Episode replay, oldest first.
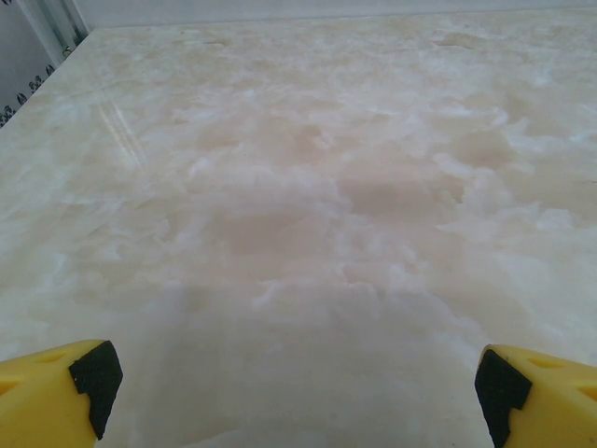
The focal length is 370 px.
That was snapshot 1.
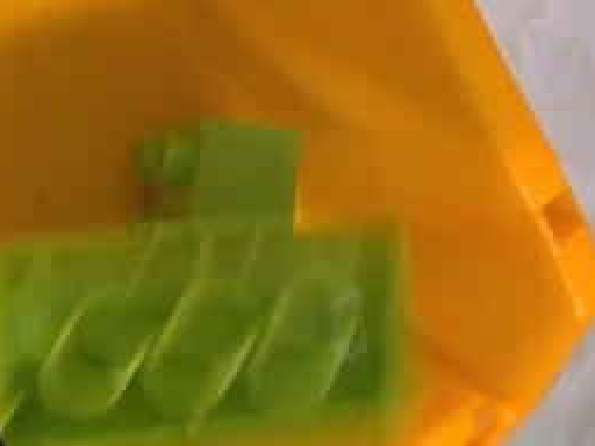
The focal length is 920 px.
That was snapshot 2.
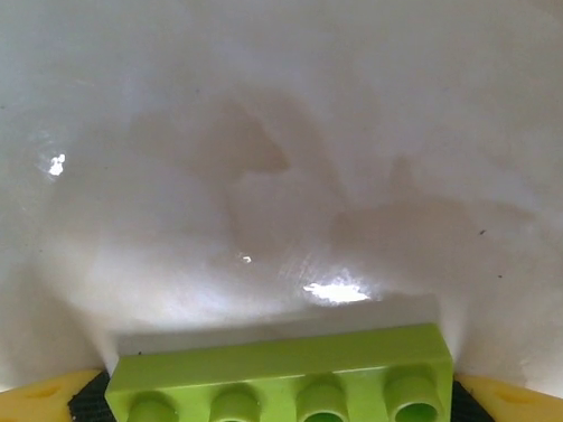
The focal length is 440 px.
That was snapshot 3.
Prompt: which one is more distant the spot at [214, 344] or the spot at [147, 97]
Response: Farther: the spot at [214, 344]

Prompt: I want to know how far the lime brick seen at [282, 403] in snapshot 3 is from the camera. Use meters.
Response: Maybe 0.080 meters.

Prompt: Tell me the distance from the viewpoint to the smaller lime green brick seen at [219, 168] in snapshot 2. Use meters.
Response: That's 0.165 meters.

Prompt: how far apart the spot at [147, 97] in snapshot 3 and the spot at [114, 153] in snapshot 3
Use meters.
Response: Around 0.011 meters.

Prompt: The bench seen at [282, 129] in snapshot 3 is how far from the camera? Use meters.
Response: It's roughly 0.066 meters from the lens.

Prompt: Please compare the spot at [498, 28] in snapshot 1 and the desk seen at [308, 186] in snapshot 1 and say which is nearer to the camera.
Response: It's the desk seen at [308, 186] in snapshot 1.

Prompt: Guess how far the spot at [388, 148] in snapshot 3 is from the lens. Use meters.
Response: Somewhere near 0.068 meters.

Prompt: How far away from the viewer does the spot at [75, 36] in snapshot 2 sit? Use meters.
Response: Looks like 0.184 meters.

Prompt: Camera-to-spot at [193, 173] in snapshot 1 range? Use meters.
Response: It's roughly 0.234 meters from the lens.

